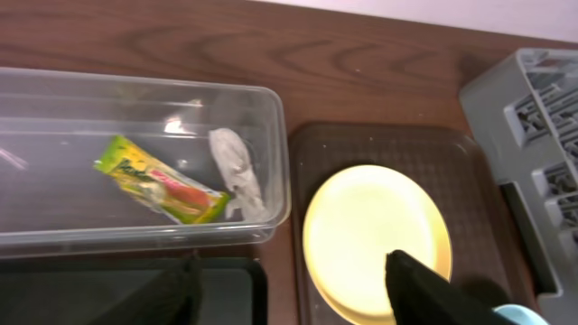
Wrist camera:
TCP lateral offset to the yellow plate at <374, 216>	10.3 cm to the right
fingertips → the snack wrapper at <175, 195>	23.8 cm
the yellow plate distance from viewpoint	36.5 cm
